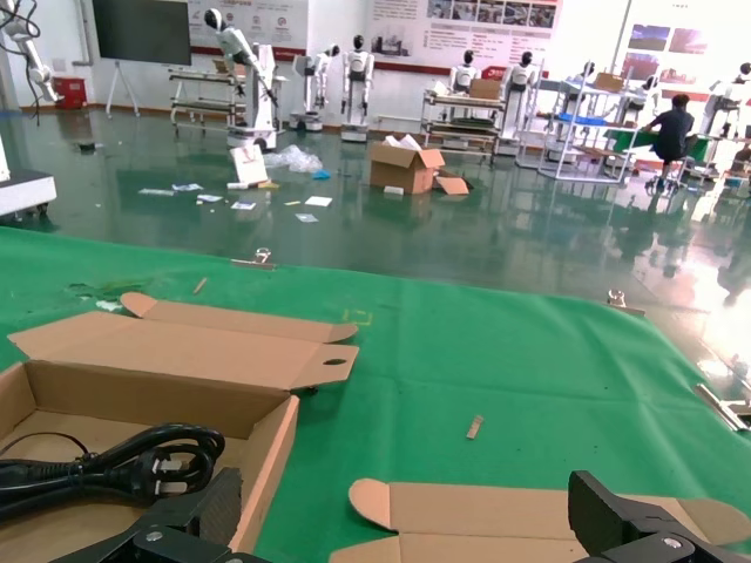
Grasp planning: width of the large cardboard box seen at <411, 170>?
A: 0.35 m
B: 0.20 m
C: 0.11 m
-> A
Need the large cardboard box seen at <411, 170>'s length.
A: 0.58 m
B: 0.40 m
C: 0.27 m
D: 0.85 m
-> A
